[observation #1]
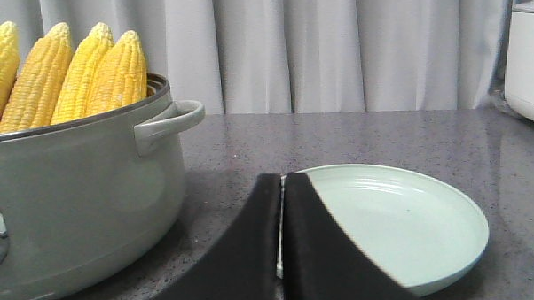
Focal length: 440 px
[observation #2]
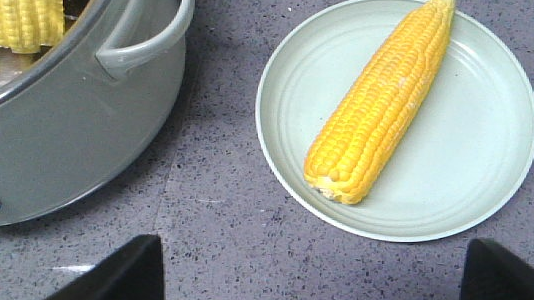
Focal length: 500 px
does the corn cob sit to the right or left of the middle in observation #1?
left
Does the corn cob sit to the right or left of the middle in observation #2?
right
